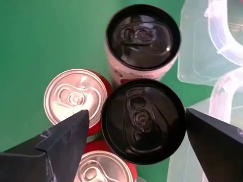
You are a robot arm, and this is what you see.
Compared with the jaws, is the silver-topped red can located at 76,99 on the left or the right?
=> The lateral correction needed for the silver-topped red can located at 76,99 is to the left.
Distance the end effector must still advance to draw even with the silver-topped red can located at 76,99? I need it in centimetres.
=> For the fingertips to be even with the silver-topped red can located at 76,99, the arm must advance 2.6 centimetres.
